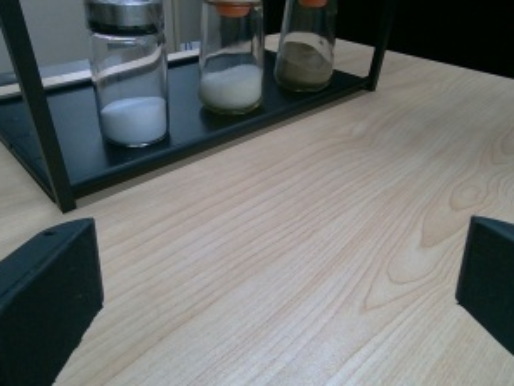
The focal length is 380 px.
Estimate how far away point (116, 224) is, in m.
0.252
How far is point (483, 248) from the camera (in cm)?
8.4
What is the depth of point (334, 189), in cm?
29.5
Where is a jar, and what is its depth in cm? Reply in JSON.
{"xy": [128, 61], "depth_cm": 27.8}
